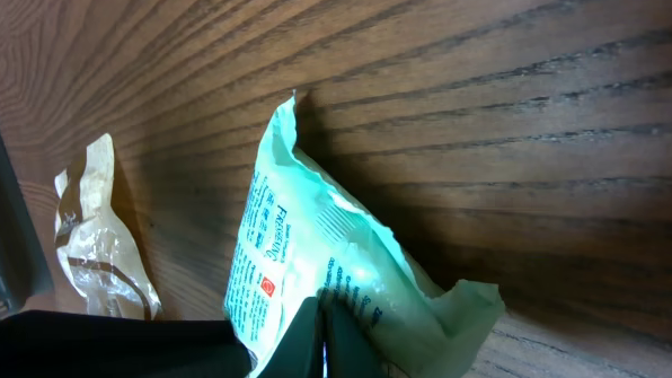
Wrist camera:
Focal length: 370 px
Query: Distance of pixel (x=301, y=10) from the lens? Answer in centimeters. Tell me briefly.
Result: Approximately 10.0 cm.
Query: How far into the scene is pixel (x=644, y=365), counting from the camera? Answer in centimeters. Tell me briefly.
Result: Roughly 7.3 cm.
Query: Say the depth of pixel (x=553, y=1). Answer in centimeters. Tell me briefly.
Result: About 6.5 cm.
